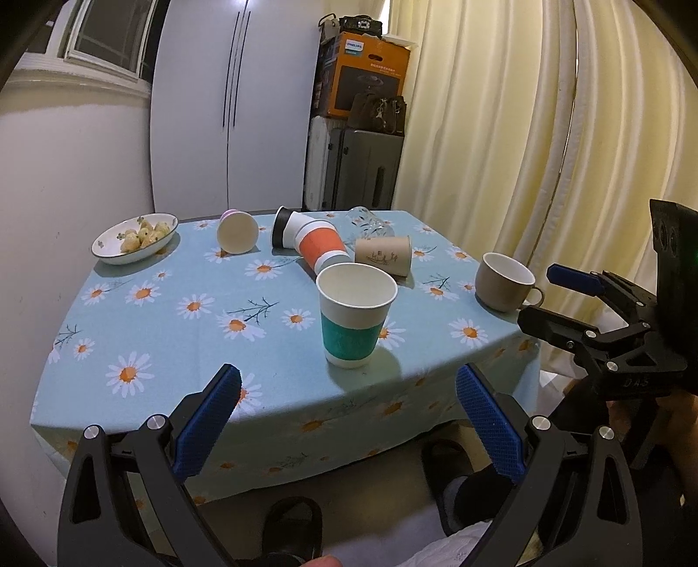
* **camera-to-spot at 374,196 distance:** 54.0 inches
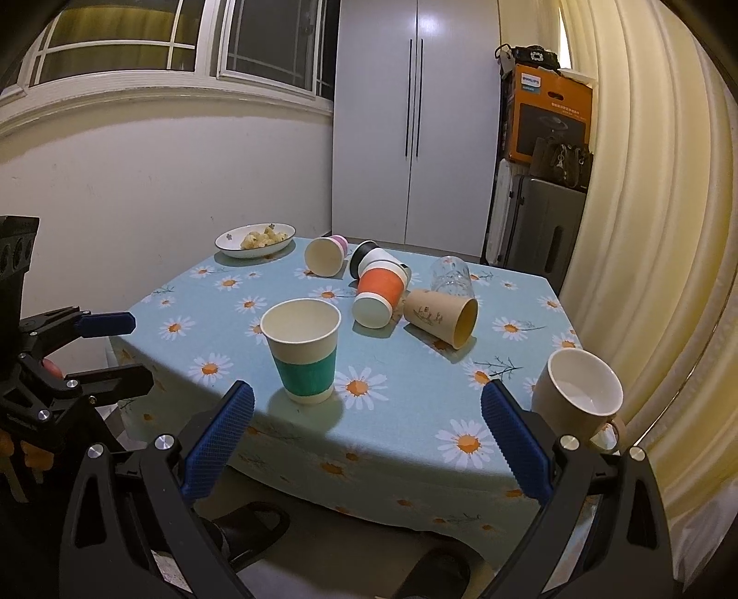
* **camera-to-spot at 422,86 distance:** 49.4 inches
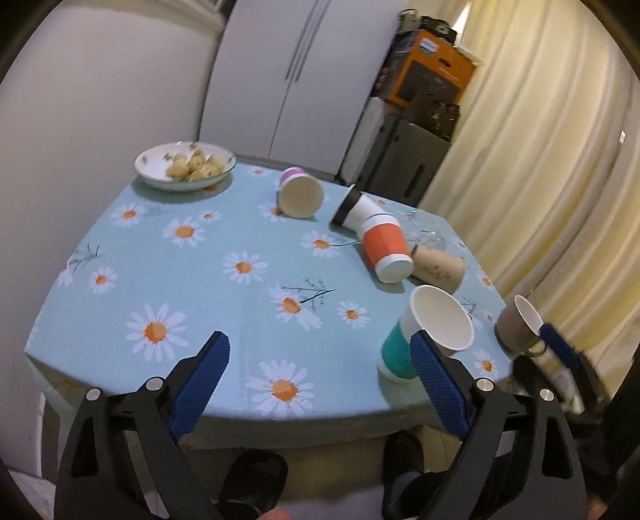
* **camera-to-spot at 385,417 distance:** 9.2 inches
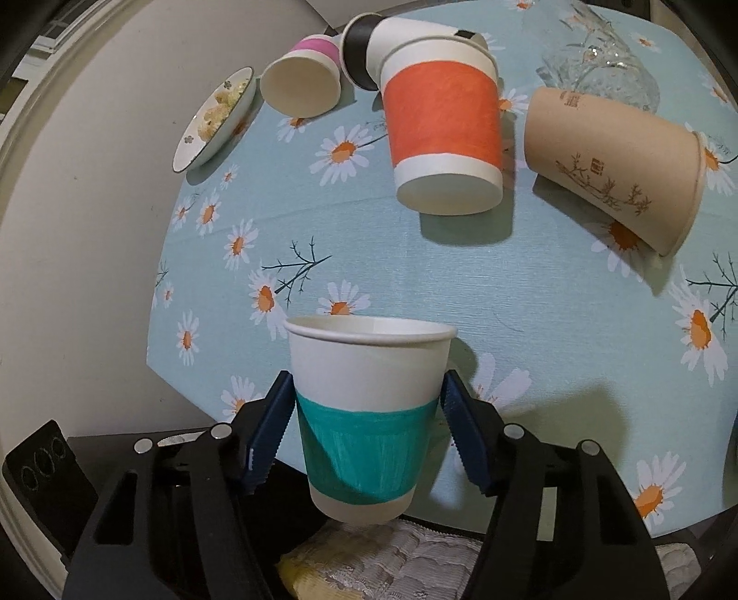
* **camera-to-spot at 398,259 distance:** 6.6 inches
